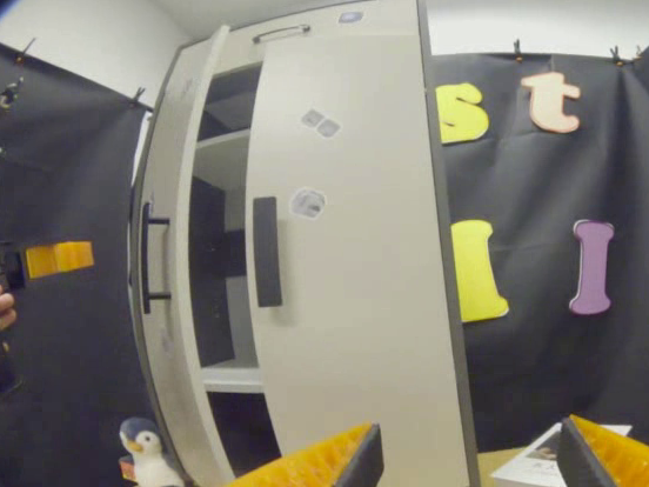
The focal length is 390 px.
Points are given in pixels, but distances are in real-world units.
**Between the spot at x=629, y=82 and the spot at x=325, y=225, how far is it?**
1194 mm.

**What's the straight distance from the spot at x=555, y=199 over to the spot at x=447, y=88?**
532 mm.

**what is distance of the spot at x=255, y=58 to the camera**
618 mm.

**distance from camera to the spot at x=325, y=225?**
482 mm.

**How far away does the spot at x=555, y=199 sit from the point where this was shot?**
865 mm.

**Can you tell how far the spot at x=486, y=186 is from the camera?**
942 mm.

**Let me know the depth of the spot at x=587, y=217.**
823 mm.

